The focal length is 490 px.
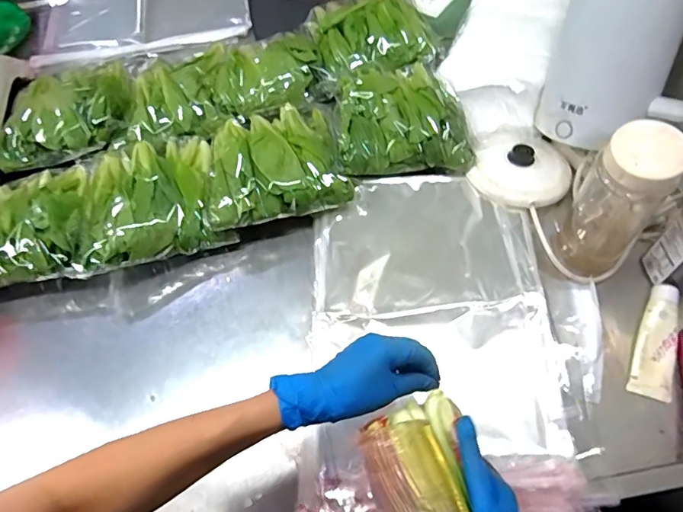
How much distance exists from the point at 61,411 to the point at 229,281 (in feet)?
0.846

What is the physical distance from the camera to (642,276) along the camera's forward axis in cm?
62.3

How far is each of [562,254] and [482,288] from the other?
0.465 feet

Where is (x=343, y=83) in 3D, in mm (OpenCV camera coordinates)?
(3, -266, 760)

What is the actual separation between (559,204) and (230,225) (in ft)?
1.484

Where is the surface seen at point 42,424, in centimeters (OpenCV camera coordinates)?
(-36.6, 20.6, 60.5)

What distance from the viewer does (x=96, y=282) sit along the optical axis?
0.684 m

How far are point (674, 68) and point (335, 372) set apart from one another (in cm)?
56.7

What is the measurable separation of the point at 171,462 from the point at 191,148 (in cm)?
47.9

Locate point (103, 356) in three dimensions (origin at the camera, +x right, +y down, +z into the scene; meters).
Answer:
(-0.311, 0.131, 0.645)

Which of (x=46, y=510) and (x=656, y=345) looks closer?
(x=46, y=510)

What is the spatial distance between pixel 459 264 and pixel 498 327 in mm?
95

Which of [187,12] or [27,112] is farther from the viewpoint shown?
[187,12]

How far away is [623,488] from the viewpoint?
48.8 centimetres

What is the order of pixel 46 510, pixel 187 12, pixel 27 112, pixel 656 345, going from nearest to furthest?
pixel 46 510
pixel 656 345
pixel 27 112
pixel 187 12

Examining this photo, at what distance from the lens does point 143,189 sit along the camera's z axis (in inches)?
26.21

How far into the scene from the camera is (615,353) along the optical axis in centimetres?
57.4

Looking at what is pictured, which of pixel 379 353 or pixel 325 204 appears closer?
pixel 379 353

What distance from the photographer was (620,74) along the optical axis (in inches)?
25.89

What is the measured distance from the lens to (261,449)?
0.583 meters

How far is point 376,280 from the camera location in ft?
2.051

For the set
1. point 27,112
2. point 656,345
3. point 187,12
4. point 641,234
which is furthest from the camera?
point 187,12

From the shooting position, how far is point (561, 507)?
47.8cm
